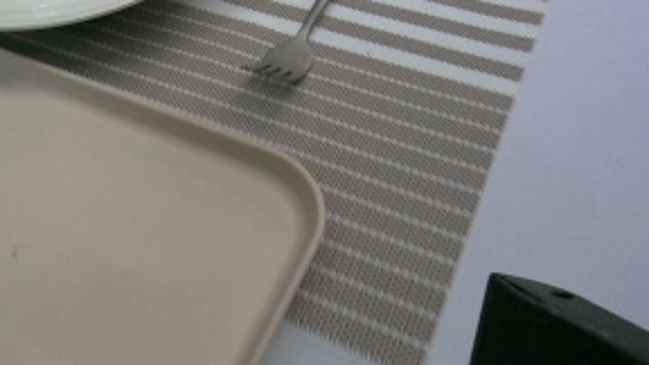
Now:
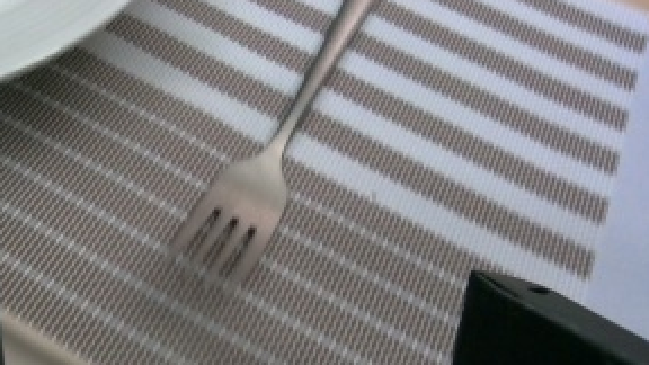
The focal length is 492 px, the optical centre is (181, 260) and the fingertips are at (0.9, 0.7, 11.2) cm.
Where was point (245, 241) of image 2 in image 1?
[287, 81]
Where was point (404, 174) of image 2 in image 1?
[388, 41]
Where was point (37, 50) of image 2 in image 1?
out of view
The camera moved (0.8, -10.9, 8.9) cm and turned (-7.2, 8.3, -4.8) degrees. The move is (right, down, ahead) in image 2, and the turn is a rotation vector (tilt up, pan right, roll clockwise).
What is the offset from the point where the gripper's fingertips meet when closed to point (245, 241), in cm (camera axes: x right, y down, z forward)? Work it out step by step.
In image 1: (287, 81)
Lens distortion: small
With the camera's turn undone = (287, 81) rotated by (7.2, -8.3, 4.8) degrees = (235, 19)
Disparity in y = 19 − 241 = -222 px
Pixels from centre = 19 − 260 = -241 px
Depth = (focal length × move down − pixels from centre × move ahead) ÷ disparity = (492 × (-10.9) − (-241) × 8.9) ÷ (-222) = (-5362.8 − (-2144.9)) ÷ (-222) = -3217.9 ÷ (-222) = 14.5 cm
Right of the camera = (x − centre x) × depth ÷ focal length = (245 − 181) × 14.5 ÷ 492 = 1.9 cm
Down from the camera = (y − centre y) × depth ÷ focal length = (241 − 260) × 14.5 ÷ 492 = -0.6 cm
From the fingertips = (right, down, depth) − fingertips = (1.9, -0.6, 14.5) − (0.9, 0.7, 11.2) = (1.0, -1.3, 3.3) cm
Would the fingertips close on that exact spot? no
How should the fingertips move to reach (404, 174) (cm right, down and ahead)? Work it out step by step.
In image 1: (388, 41)
Lens distortion: small
With the camera's turn undone = (388, 41) rotated by (7.2, -8.3, 4.8) degrees = (338, -8)
Disparity in y = -8 − 174 = -182 px
Pixels from centre = -8 − 260 = -268 px
Depth = (focal length × move down − pixels from centre × move ahead) ÷ disparity = (492 × (-10.9) − (-268) × 8.9) ÷ (-182) = (-5362.8 − (-2385.2)) ÷ (-182) = -2977.6 ÷ (-182) = 16.4 cm
Right of the camera = (x − centre x) × depth ÷ focal length = (404 − 181) × 16.4 ÷ 492 = 7.4 cm
Down from the camera = (y − centre y) × depth ÷ focal length = (174 − 260) × 16.4 ÷ 492 = -2.9 cm
From the fingertips = (right, down, depth) − fingertips = (7.4, -2.9, 16.4) − (0.9, 0.7, 11.2) = (6.5, -3.6, 5.2) cm
Would the fingertips close on that exact spot? no
